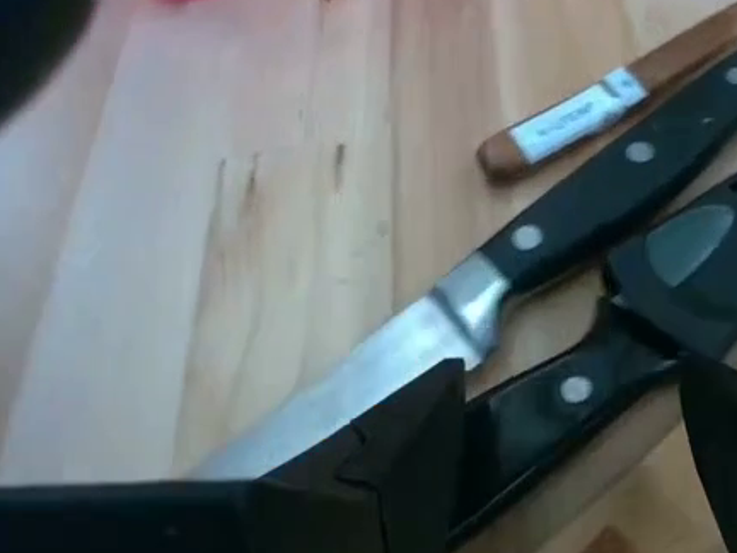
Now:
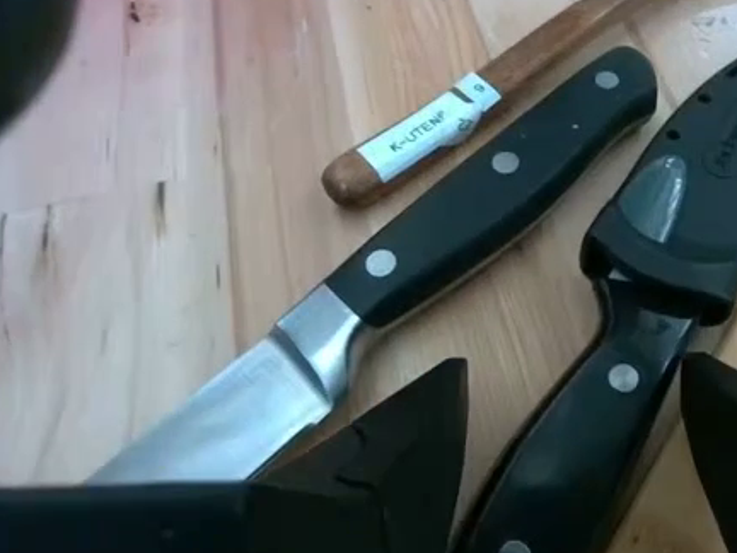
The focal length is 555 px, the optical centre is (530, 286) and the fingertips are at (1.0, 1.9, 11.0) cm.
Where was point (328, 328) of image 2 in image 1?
[474, 291]
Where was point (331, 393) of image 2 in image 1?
[481, 348]
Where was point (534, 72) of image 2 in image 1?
[680, 72]
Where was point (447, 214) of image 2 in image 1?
[586, 198]
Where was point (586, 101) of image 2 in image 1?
[718, 96]
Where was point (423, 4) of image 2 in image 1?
out of view
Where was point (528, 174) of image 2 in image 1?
[661, 164]
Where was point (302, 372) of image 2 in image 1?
[456, 328]
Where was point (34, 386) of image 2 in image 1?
[240, 302]
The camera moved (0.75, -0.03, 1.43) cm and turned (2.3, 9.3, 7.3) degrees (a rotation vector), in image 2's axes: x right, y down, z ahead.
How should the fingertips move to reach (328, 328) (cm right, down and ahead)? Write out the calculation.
Match in image 1: (474, 291)
Lens distortion: small
With the camera's turn undone = (474, 291) rotated by (-2.3, -9.3, -7.3) degrees = (383, 327)
Disparity in x = 383 - 328 = 55 px
Pixels from centre = 383 - 530 = -147 px
Depth = (focal length · move right - pixels from centre · move ahead) / disparity = (555 · 0.75 - (-147) · 1.43) / 55 = (416.25 - (-210.21)) / 55 = 626.46 / 55 = 11.4 cm
Right of the camera = (x - centre x) · depth / focal length = (328 - 530) · 11.4 / 555 = -4.1 cm
Down from the camera = (y - centre y) · depth / focal length = (328 - 286) · 11.4 / 555 = 0.9 cm
From the fingertips = (right, down, depth) - fingertips = (-4.1, 0.9, 11.4) - (1.0, 1.9, 11.0) = (-5.1, -1.0, 0.4) cm
Is that point where the fingertips would close? no
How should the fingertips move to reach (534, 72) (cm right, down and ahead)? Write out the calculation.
Match in image 1: (680, 72)
Lens distortion: small
With the camera's turn undone = (680, 72) rotated by (-2.3, -9.3, -7.3) degrees = (560, 91)
Disparity in x = 560 - 534 = 26 px
Pixels from centre = 560 - 530 = 30 px
Depth = (focal length · move right - pixels from centre · move ahead) / disparity = (555 · 0.75 - 30 · 1.43) / 26 = (416.25 - 42.9) / 26 = 373.35 / 26 = 14.4 cm
Right of the camera = (x - centre x) · depth / focal length = (534 - 530) · 14.4 / 555 = 0.1 cm
Down from the camera = (y - centre y) · depth / focal length = (72 - 286) · 14.4 / 555 = -5.6 cm
From the fingertips = (right, down, depth) - fingertips = (0.1, -5.6, 14.4) - (1.0, 1.9, 11.0) = (-0.9, -7.5, 3.4) cm
Is that point where the fingertips would close? no
